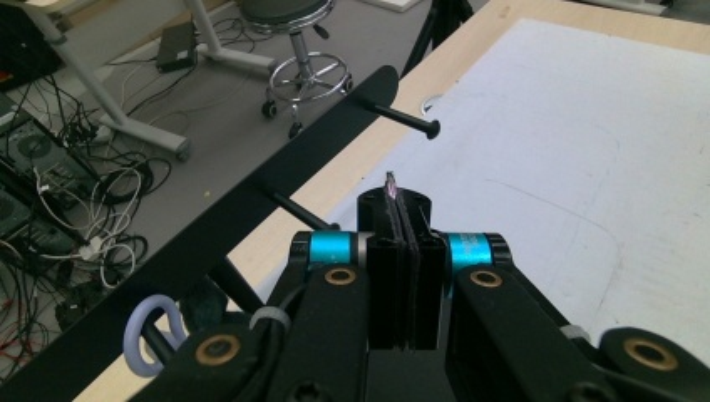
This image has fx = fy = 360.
| less depth (the spot at pixel 81,309 vs the spot at pixel 303,188) | The spot at pixel 303,188. |
| range to the spot at pixel 12,206 | 40.8 inches. |
| the spot at pixel 464,288 depth (from camera) | 2.7 inches. |
| estimated depth of the spot at pixel 645,151 | 14.6 inches. |
| the spot at pixel 67,248 depth from viewpoint | 46.6 inches. |
| lens-to-spot at pixel 687,309 distance | 10.8 inches. |
